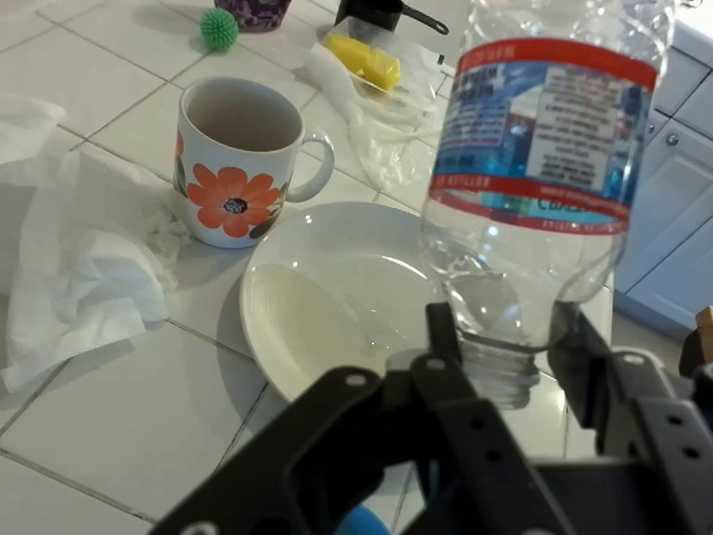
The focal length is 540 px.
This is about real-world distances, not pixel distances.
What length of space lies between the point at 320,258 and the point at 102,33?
1.090 feet

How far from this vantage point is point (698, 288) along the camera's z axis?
1.615 metres

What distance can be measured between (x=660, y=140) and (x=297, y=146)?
1.374 m

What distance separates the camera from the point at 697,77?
50.96 inches

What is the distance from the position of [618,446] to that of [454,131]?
8.9 cm

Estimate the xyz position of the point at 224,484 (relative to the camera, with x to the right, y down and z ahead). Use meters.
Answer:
(-0.021, 0.035, 0.091)

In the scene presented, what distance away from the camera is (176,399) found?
1.131 feet

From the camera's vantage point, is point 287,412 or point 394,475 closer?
point 287,412

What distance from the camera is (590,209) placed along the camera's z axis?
132 mm

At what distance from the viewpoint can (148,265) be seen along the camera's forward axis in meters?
0.361

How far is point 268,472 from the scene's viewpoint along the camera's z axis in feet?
0.303

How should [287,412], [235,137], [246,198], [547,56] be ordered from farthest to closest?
[235,137] → [246,198] → [547,56] → [287,412]

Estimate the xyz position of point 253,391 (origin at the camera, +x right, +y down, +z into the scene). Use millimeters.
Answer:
(-66, 81, 359)

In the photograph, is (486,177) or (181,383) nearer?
(486,177)

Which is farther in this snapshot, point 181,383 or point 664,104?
point 664,104

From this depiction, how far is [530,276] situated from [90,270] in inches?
11.29

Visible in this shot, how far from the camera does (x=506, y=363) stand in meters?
0.147

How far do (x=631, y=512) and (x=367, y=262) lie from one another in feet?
1.251

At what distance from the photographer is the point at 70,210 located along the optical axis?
0.363 m

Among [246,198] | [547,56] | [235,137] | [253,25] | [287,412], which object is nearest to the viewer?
[287,412]

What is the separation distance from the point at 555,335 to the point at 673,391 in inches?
1.61

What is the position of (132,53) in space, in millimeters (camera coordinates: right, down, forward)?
(-215, -206, 549)

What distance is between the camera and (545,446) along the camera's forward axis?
0.398m
